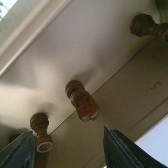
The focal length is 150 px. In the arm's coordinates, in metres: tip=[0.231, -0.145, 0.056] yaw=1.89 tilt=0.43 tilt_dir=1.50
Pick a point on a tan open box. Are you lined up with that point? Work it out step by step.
Tan open box: at (0, 59)
Where the gripper would land: (51, 95)
Gap right in the picture ≈ -0.026 m
Gap up in the picture ≈ 0.060 m
Picture right, in the arm's axes = (cos(yaw), sin(yaw)) = (cos(1.89), sin(1.89)) = (-0.314, 0.949)
Picture up, in the arm's axes = (-sin(yaw), cos(yaw)) = (-0.949, -0.314)
Move = gap right × picture right + gap up × picture up = -0.026 × (-0.314, 0.949) + 0.060 × (-0.949, -0.314) = (-0.049, -0.044) m
New position = tip + move = (0.231, -0.145) + (-0.049, -0.044) = (0.182, -0.189) m
Length of the move = √((-0.049)² + (-0.044)²) = 0.066 m
Lined up (within 0.02 m)? 0.066 ≥ 0.02, so no
